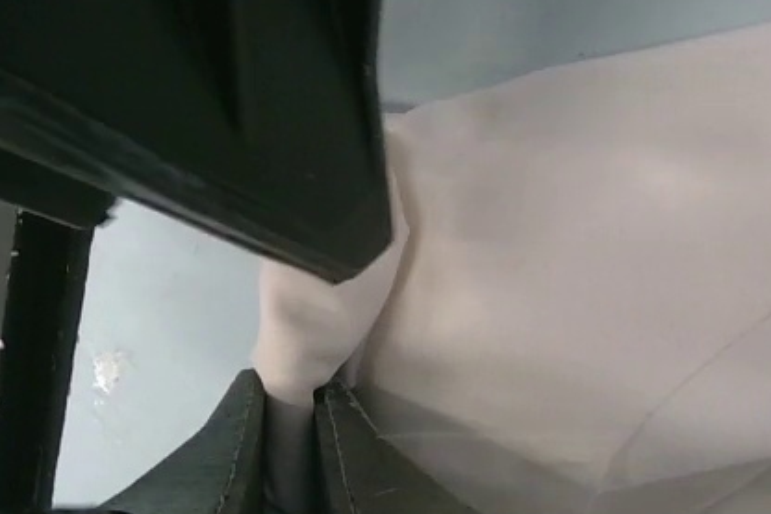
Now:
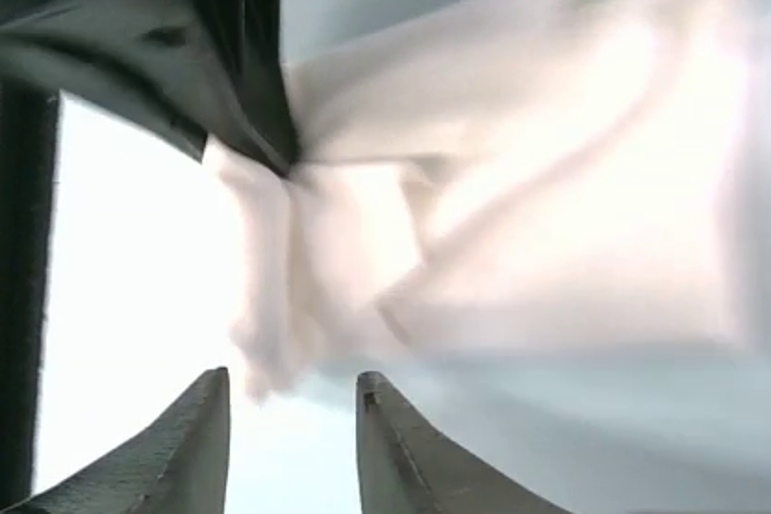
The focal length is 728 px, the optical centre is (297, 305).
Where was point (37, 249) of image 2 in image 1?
[77, 235]
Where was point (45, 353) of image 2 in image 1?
[74, 375]
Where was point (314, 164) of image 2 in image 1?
moved
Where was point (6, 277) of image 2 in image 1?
[38, 263]
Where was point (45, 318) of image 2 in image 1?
[77, 332]
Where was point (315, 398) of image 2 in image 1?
out of view
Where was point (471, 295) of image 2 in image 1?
out of view
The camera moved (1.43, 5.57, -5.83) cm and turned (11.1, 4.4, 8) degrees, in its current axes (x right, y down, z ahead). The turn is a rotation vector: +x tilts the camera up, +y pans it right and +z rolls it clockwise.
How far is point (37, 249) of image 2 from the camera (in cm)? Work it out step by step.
Same point in image 1: (77, 235)
Lens distortion: small
Without the rotation = (77, 235) rotated by (-11.1, -4.4, -8) degrees = (15, 413)
Shift in y = 413 - 249 = 164 px
Pixels from centre = 413 - 305 = 108 px
Depth = (focal length * move down - pixels from centre * move ahead) / shift = (728 * 5.57 - 108 * (-5.83)) / 164 = (4054.96 - (-629.64)) / 164 = 4684.6 / 164 = 28.6 cm
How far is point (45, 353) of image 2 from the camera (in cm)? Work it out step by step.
Same point in image 1: (74, 375)
Lens distortion: small
Without the rotation = (74, 375) rotated by (-11.1, -4.4, -8) degrees = (23, 563)
Shift in y = 563 - 353 = 210 px
Pixels from centre = 563 - 305 = 258 px
Depth = (focal length * move down - pixels from centre * move ahead) / shift = (728 * 5.57 - 258 * (-5.83)) / 210 = (4054.96 - (-1504.14)) / 210 = 5559.1 / 210 = 26.5 cm
